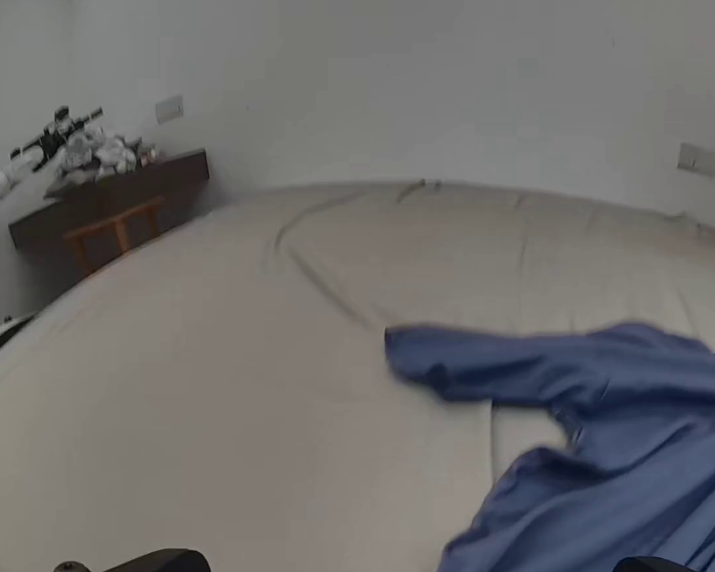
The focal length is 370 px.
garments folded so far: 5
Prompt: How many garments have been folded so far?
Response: 5 garments have been folded so far.

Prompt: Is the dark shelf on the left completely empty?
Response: No, there's a pile of items on top of it.

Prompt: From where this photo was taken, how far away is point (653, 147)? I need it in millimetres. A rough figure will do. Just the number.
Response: 1028

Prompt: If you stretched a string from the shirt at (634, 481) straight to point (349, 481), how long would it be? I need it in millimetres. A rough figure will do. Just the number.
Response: 204

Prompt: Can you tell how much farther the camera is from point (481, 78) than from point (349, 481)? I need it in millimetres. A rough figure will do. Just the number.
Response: 912

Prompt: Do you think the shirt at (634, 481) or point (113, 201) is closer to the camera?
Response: shirt at (634, 481)

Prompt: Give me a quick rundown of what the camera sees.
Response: A wide, pale beige surface, slightly wrinkled like fabric, fills most of the view, with a blue garment lying at the lower right. Behind it is a plain light wall with small wall plates, and a dark shelf or table with a pile of items sits at the left. Dark gripper parts poke in at the bottom edge.

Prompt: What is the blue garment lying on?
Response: the pale beige surface

